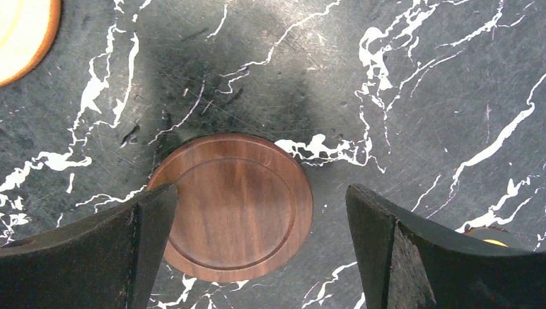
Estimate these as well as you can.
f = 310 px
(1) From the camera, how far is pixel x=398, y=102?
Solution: ~15.8 cm
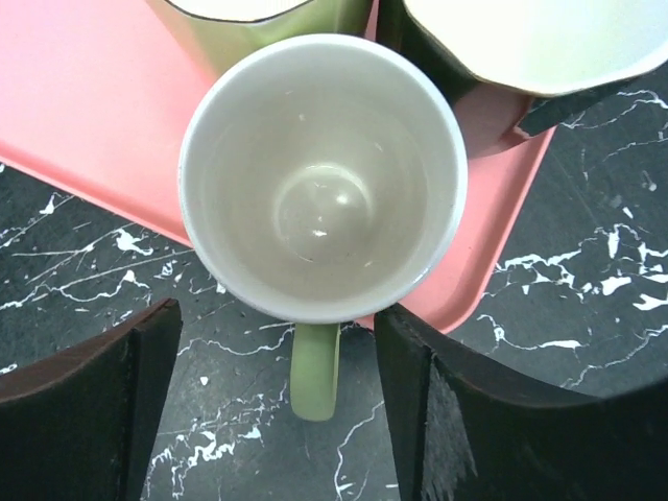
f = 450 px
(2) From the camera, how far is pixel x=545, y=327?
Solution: ~22.9 cm
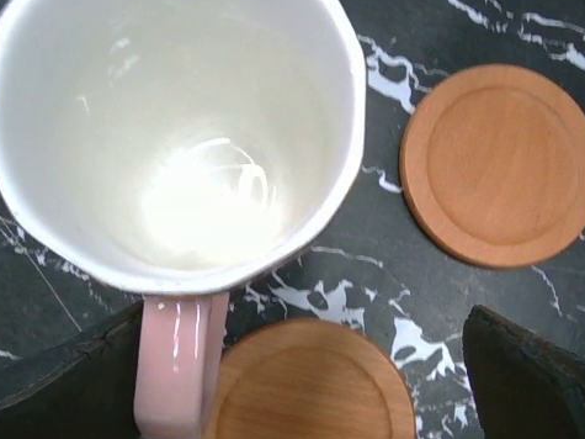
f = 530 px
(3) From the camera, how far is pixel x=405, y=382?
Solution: ~21.7 cm
